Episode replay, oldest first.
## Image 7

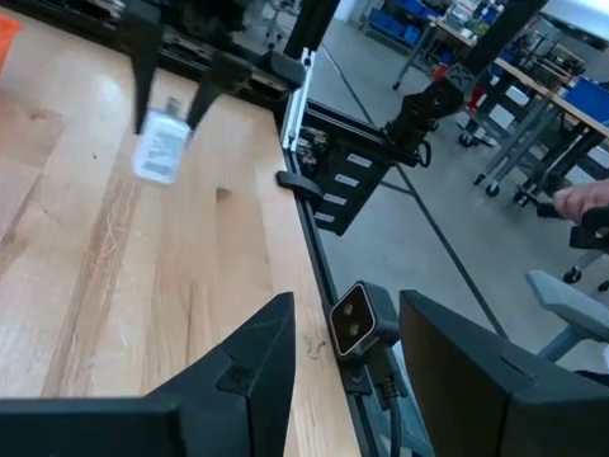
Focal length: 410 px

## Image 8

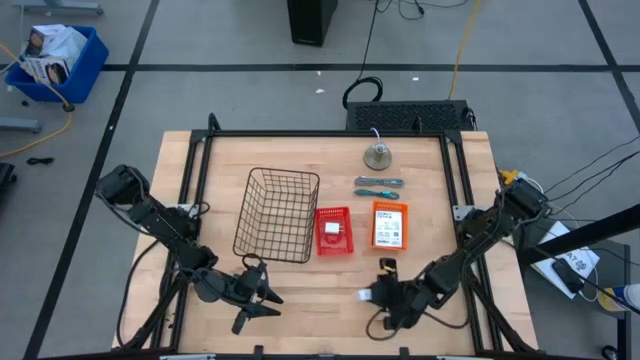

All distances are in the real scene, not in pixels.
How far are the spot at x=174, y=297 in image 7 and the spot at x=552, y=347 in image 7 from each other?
0.888 metres
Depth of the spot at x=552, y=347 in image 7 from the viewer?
0.879 metres
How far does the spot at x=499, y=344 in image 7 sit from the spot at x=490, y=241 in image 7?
3.403 metres
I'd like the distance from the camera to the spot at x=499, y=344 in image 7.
0.072 metres
